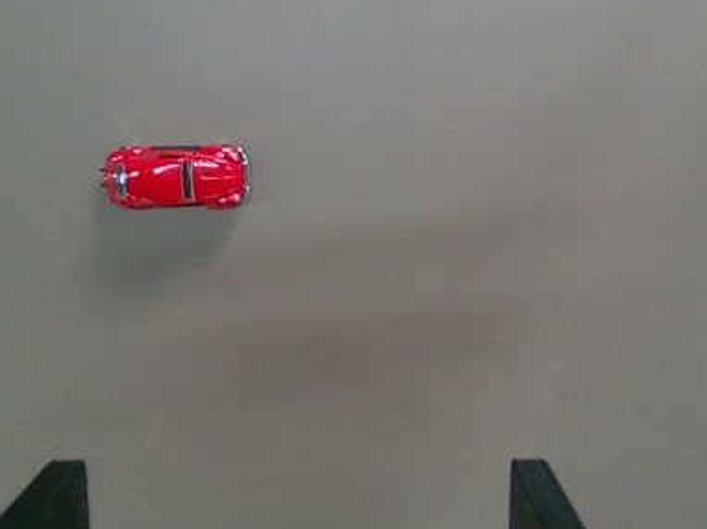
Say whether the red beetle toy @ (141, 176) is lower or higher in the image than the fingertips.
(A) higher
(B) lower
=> (A)
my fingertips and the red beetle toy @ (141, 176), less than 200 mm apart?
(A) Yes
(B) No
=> (B)
